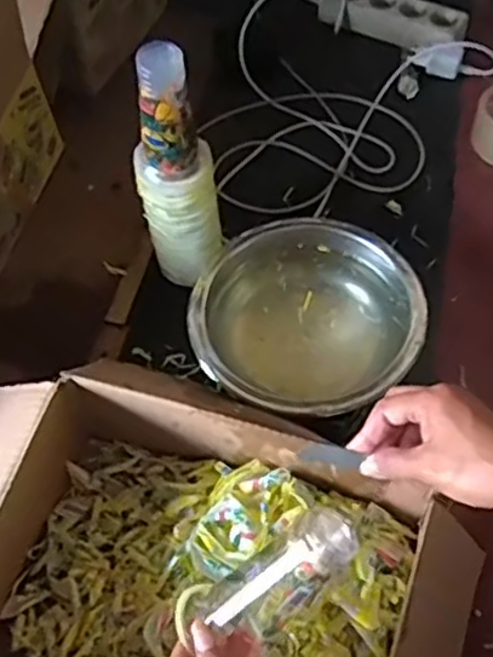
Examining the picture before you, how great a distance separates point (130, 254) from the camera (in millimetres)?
861

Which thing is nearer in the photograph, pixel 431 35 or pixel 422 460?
pixel 422 460

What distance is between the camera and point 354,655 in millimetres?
615

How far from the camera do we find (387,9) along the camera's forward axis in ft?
3.374

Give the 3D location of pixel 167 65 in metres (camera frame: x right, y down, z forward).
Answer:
(-0.065, -0.218, 0.645)

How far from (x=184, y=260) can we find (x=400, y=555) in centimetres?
37.0

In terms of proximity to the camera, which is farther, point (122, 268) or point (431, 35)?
point (431, 35)

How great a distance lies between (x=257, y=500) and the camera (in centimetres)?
63.9

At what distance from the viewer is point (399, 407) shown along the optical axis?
0.506 metres

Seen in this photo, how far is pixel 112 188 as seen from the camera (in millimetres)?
915

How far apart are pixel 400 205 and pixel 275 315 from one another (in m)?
0.231

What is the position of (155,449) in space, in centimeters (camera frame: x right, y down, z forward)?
(-8.6, 11.5, 72.0)

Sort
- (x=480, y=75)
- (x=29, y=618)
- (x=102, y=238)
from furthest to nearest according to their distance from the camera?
(x=480, y=75) > (x=102, y=238) > (x=29, y=618)

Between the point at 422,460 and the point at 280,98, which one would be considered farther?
the point at 280,98

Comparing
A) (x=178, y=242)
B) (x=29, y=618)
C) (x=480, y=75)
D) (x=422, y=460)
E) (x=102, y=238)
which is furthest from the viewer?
(x=480, y=75)

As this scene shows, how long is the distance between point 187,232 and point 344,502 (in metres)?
0.315

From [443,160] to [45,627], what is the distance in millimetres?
685

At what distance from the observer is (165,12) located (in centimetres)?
105.1

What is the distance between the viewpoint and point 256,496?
640 millimetres

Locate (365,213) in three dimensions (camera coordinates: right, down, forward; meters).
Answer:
(0.139, -0.134, 0.894)

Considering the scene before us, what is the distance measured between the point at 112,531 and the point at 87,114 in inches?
21.50

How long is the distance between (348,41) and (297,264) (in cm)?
41.2

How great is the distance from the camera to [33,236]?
90.7 cm
